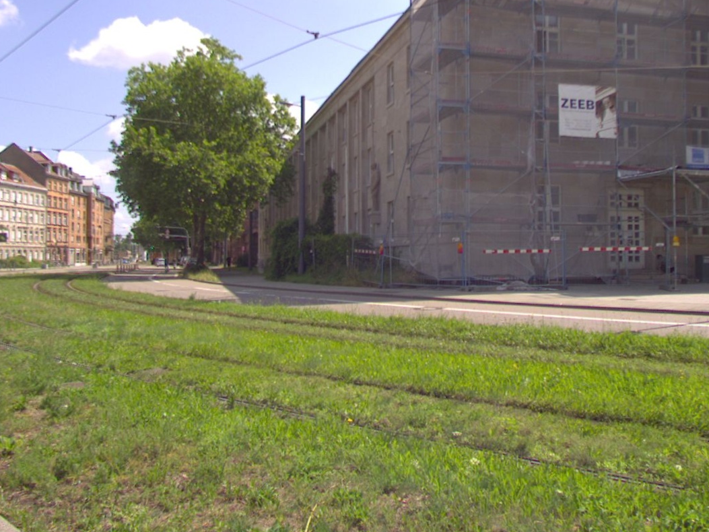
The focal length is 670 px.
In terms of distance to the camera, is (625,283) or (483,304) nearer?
(483,304)

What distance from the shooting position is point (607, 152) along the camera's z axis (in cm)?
2681

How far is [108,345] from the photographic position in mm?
11016

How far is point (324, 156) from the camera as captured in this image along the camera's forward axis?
52843 millimetres

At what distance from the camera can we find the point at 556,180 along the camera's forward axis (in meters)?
26.3

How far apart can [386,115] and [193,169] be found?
14788mm

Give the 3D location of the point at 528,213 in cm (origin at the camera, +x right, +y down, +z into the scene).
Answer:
(677, -197, 2589)

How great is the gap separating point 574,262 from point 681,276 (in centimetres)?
420

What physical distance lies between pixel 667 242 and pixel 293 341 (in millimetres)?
21378

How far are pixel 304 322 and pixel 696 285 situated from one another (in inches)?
713

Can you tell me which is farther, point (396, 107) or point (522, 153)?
point (396, 107)

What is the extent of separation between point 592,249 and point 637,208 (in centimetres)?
663

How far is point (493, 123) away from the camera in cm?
2560

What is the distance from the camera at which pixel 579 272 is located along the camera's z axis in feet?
86.8

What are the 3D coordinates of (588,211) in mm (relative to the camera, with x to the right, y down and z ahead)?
(9344, -2145, 26661)

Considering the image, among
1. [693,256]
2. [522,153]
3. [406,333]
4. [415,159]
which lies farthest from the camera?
[693,256]

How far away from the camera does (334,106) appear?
154 feet

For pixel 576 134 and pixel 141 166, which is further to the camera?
pixel 141 166

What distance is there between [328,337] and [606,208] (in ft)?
60.7

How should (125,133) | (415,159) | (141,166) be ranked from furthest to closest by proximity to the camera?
(125,133) → (141,166) → (415,159)

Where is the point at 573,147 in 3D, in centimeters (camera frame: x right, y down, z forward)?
(871, -457, 2643)

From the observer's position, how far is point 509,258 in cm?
2401

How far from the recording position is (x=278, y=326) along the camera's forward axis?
14.1 meters
